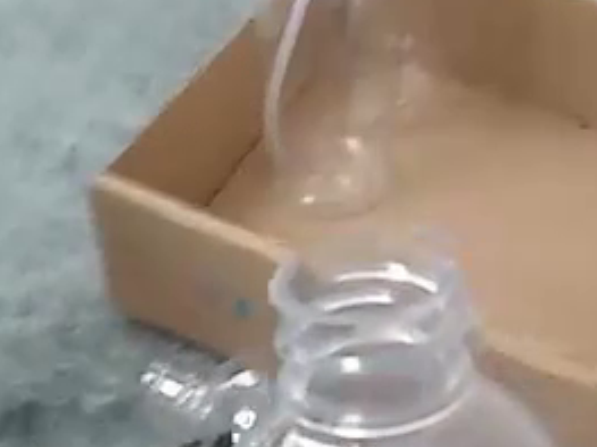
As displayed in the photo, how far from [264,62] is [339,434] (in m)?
0.24

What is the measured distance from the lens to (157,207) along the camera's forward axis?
26.2 centimetres

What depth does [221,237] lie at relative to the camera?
0.840ft

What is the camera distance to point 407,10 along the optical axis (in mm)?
372

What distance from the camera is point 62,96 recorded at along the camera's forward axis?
0.38 metres

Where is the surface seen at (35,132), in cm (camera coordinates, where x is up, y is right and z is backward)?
(3.0, -8.8, -36.4)

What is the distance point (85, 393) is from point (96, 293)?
36 mm

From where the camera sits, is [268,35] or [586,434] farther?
[268,35]

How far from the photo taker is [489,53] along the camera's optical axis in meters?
0.37

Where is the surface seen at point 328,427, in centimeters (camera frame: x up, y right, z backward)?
(-2.3, 0.3, -11.5)

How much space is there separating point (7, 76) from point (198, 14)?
7.5cm

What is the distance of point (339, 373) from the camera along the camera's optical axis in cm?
11.6

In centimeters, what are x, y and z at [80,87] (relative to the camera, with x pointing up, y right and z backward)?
(4.8, -7.6, -38.1)

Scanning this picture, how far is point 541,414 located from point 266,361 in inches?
3.19

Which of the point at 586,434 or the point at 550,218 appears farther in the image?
the point at 550,218

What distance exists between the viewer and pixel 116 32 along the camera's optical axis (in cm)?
40.3

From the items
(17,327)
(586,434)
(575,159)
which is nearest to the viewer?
(586,434)

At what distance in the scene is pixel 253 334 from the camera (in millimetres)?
279

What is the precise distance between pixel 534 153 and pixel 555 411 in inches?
5.55

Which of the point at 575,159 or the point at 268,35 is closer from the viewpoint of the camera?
the point at 268,35

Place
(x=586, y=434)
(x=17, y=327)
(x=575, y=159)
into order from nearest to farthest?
(x=586, y=434) < (x=17, y=327) < (x=575, y=159)

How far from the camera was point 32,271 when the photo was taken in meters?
0.32
